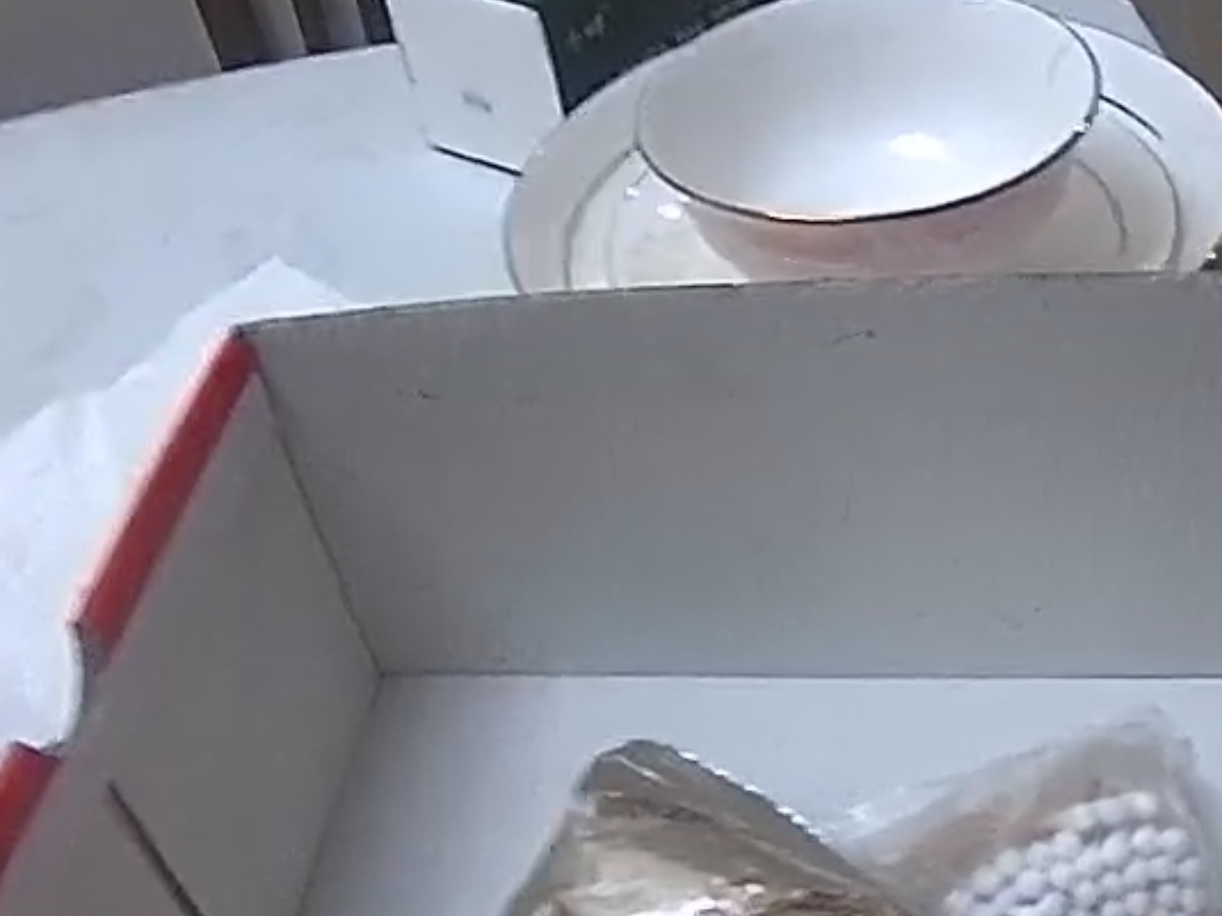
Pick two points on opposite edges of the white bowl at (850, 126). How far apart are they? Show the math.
Actual size: about 11.2 cm
Edges: (636, 129), (1088, 129)
Apparent size = 1088 - 636 = 452 px
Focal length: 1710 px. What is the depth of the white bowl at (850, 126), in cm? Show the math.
Depth = focal length * actual size / apparent size = 1710 * 11.2 / 452 = 42.4 cm
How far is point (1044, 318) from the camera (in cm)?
31.6
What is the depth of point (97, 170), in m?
0.65
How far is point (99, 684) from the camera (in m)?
0.29
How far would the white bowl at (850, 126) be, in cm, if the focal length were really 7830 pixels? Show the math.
Depth = focal length * actual size / apparent size = 7830 * 11.2 / 452 = 194.0 cm
